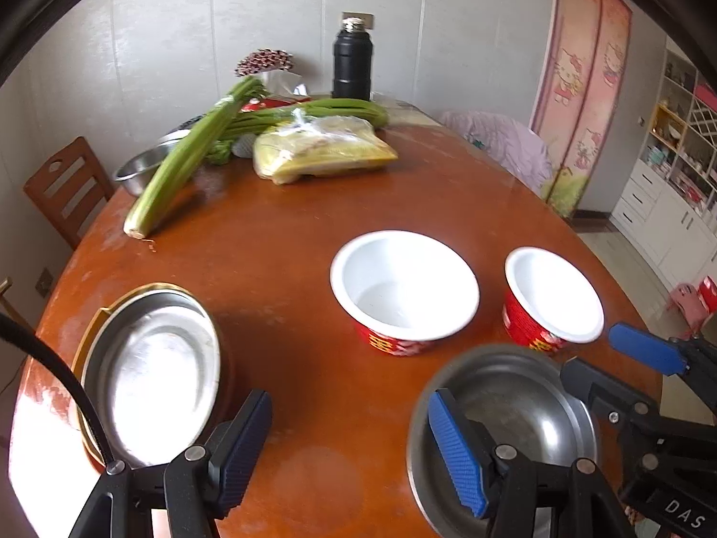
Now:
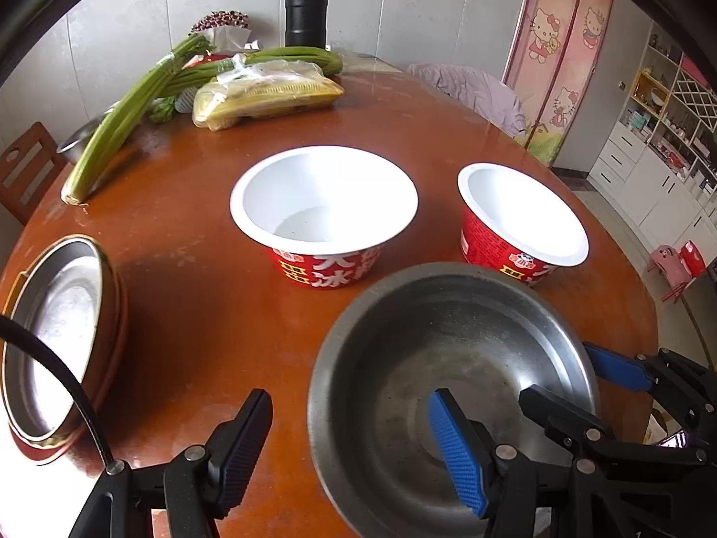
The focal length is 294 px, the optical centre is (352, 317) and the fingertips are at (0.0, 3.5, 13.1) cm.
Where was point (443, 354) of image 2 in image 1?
[488, 409]
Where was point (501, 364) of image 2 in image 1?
[530, 417]
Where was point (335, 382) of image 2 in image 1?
[425, 433]
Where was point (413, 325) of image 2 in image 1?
[470, 389]
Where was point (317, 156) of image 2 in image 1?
[394, 242]
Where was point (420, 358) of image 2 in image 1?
[472, 412]
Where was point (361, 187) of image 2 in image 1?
[429, 271]
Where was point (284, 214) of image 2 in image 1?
[364, 288]
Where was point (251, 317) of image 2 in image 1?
[342, 377]
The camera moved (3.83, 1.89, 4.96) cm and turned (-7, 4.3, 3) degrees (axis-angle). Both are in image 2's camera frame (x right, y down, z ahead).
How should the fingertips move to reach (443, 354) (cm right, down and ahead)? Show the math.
Match in image 1: (488, 409)
Lens distortion: too large to triangulate
Depth ≈ 16.0 cm
Right of the camera ≈ 5.1 cm
Down from the camera ≈ 2.1 cm
Offset = (right, down, depth) - fingertips = (5.1, 2.1, 16.0) - (0.0, 3.5, 13.1) = (5.1, -1.4, 2.9) cm
If I closed now, would that point be between the fingertips? no
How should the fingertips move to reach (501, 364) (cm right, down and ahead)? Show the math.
Match in image 1: (530, 417)
Lens distortion: too large to triangulate
Depth ≈ 16.0 cm
Right of the camera ≈ 9.0 cm
Down from the camera ≈ 2.8 cm
Offset = (right, down, depth) - fingertips = (9.0, 2.8, 16.0) - (0.0, 3.5, 13.1) = (9.0, -0.7, 2.9) cm
If I closed now, would that point be between the fingertips? no
